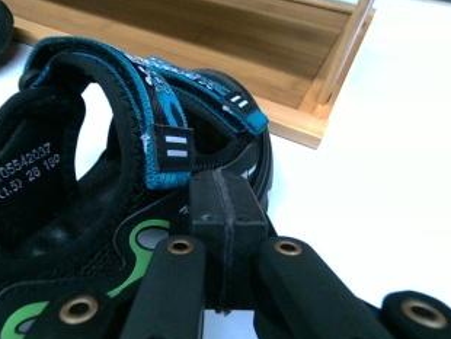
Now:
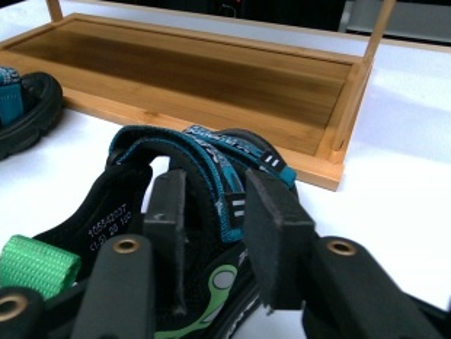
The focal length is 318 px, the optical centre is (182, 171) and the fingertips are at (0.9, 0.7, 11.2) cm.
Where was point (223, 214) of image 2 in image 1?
[150, 151]
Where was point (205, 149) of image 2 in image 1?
[137, 66]
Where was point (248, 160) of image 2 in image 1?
[208, 98]
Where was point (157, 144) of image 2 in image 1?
[75, 58]
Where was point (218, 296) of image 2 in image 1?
[146, 258]
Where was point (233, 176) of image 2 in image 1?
[174, 107]
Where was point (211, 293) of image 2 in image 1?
[136, 255]
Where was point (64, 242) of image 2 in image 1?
out of view
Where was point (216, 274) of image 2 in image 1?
[140, 229]
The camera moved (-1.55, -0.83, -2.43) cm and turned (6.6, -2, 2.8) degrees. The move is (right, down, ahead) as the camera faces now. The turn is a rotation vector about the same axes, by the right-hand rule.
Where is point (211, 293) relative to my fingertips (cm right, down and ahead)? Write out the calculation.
Same point in image 1: (136, 255)
Lens distortion: small
Without the rotation = (136, 255) rotated by (-6.6, 2, -2.8) degrees = (151, 297)
Parallax in x = 151 - 211 = -60 px
Pixels from centre = 151 - 182 = -31 px
Depth = (focal length * move right - pixels from centre * move ahead) / parallax = (318 * (-1.55) - (-31) * (-2.43)) / (-60) = (-492.9 - 75.33) / (-60) = -568.23 / (-60) = 9.5 cm
Right of the camera = (x - centre x) * depth / focal length = (211 - 182) * 9.5 / 318 = 0.9 cm
Down from the camera = (y - centre y) * depth / focal length = (293 - 171) * 9.5 / 318 = 3.6 cm
From the fingertips = (right, down, depth) - fingertips = (0.9, 3.6, 9.5) - (0.9, 0.7, 11.2) = (0.0, 2.9, -1.7) cm
Between the fingers? no
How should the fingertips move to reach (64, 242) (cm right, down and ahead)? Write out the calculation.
Same point in image 1: out of view, so can't triangulate
Depth by eye ~ 11.0 cm
Right of the camera = (x - centre x) * depth / focal length = (64 - 182) * 11.0 / 318 = -4.1 cm
Down from the camera = (y - centre y) * depth / focal length = (242 - 171) * 11.0 / 318 = 2.5 cm
From the fingertips = (right, down, depth) - fingertips = (-4.1, 2.5, 11.0) - (0.9, 0.7, 11.2) = (-5.0, 1.8, -0.2) cm
Between the fingers? maybe
